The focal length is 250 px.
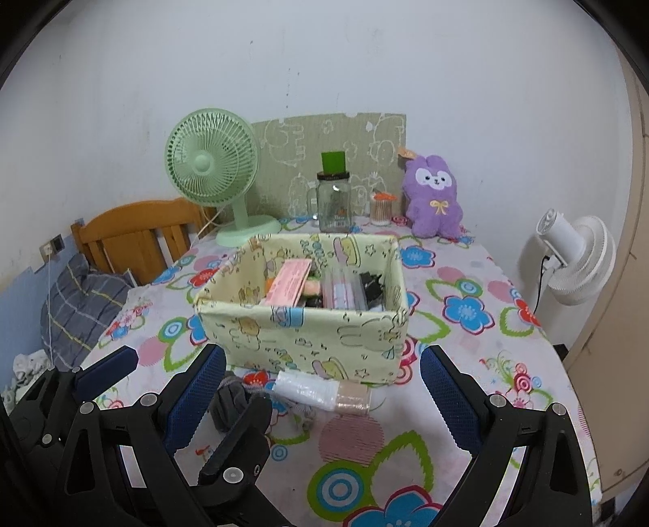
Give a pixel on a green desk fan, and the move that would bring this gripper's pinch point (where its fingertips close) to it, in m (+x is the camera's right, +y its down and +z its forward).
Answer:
(213, 170), offset (-0.214, -0.246, 0.295)

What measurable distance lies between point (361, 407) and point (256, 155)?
456 mm

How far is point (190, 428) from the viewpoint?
0.07 metres

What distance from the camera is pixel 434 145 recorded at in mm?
537

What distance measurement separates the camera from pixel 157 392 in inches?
8.96

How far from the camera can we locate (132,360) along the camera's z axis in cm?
12.7

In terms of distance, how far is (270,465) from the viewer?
16.9 centimetres

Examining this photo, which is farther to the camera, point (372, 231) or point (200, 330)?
point (372, 231)

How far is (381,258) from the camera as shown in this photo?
31.6 cm

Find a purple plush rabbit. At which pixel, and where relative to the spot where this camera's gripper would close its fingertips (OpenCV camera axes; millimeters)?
(433, 199), offset (245, -210, 367)

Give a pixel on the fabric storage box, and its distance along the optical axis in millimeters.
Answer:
(308, 339), 211 millimeters

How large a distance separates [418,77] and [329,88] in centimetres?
23.1

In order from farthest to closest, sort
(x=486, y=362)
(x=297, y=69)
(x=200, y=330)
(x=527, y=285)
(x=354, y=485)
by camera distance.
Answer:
(x=527, y=285) → (x=297, y=69) → (x=200, y=330) → (x=486, y=362) → (x=354, y=485)

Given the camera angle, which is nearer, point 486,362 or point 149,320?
point 486,362

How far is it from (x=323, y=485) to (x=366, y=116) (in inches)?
27.34

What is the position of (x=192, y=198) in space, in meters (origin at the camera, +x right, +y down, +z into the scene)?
(-0.287, -0.175, 0.480)

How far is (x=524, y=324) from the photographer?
0.887 feet

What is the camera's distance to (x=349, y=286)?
278 mm

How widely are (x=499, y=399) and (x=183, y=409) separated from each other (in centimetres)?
10.9

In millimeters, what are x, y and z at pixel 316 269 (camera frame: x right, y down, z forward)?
(-9, -11, 339)

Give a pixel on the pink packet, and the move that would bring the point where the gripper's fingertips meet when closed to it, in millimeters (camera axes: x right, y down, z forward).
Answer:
[288, 285], offset (-40, -28, 160)

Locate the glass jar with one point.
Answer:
(333, 202)
